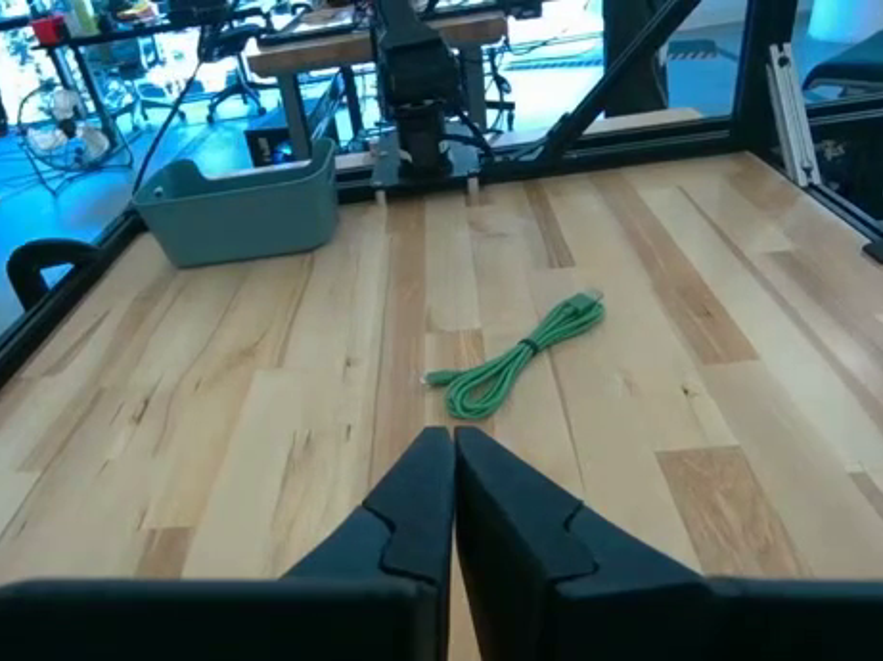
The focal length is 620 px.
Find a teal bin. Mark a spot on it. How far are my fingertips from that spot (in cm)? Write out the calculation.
Where the fingertips would meet: at (454, 459), depth: about 11.0 cm
Teal bin: at (259, 213), depth: about 63.7 cm
Forward = object depth - fingertip depth = 63.7 - 11.0 = 52.7 cm
Right of the fingertips: about -15.1 cm
Down from the fingertips: about -16.0 cm
Straight-line distance = sqrt(forward^2 + right^2 + down^2) = sqrt(52.7^2 + (-15.1)^2 + (-16.0)^2) = 57.1 cm
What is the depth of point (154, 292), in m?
0.65
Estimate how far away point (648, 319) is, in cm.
46.7
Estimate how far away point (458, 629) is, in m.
0.29
